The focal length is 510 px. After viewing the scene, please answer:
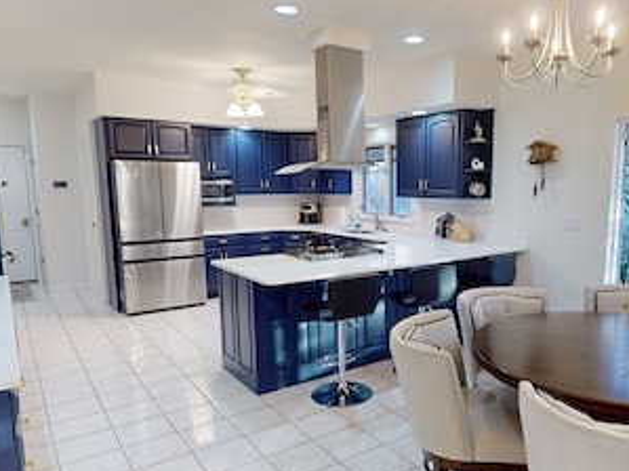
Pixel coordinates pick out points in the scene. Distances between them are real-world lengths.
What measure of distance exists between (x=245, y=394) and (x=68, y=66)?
3888 mm

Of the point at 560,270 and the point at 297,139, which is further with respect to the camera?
the point at 297,139

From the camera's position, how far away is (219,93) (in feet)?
21.4

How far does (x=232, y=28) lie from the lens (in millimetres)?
4077

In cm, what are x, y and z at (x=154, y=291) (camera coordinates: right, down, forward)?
(-175, 66, 620)

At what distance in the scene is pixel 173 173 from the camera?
20.3 ft

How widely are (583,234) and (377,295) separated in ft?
6.68

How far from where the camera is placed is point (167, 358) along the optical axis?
4630 mm

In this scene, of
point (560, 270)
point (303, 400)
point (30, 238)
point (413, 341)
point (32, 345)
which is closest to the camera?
point (413, 341)

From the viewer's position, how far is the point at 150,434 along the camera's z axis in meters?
3.26

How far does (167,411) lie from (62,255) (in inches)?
189

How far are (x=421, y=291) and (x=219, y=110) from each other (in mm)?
3927

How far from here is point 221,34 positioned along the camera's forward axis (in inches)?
168

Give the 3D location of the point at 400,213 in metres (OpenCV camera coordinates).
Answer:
(1.12, -0.27, 6.22)

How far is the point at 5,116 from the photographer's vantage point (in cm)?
783

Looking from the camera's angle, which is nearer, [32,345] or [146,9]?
[146,9]

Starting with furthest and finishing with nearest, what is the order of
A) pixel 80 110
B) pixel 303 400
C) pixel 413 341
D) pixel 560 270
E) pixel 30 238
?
pixel 30 238, pixel 80 110, pixel 560 270, pixel 303 400, pixel 413 341

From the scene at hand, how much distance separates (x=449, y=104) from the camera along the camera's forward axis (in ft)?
15.4

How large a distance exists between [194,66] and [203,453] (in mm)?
3850

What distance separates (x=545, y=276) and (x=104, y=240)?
5.14 meters

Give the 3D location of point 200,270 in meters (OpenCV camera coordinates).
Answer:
(-1.30, 0.44, 6.49)

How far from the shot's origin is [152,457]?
118 inches

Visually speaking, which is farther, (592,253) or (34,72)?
(34,72)
